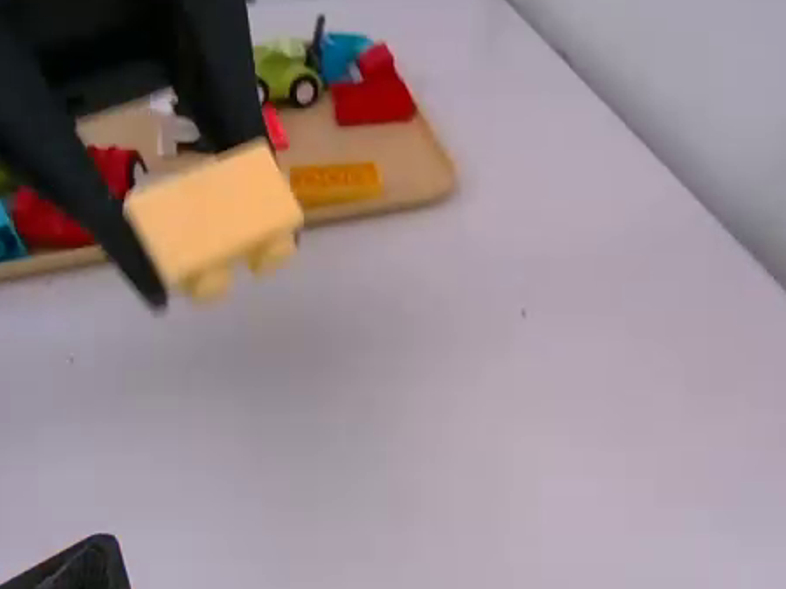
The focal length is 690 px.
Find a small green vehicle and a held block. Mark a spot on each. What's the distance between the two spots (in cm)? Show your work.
Small green vehicle: pixel (287, 72), depth ≈ 56.7 cm
Held block: pixel (215, 217), depth ≈ 15.1 cm
Offset across the image ≈ 20.3 cm
Depth offset = 56.7 − 15.1 = 41.6 cm
Straight-line distance = √(offset across the image² + depth offset²) = √(20.3² + 41.6²) = 46.3 cm
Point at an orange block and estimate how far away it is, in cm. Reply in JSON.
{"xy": [337, 182], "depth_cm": 47.6}
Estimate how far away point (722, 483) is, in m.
0.355
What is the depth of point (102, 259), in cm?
44.3
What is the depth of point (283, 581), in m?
0.307
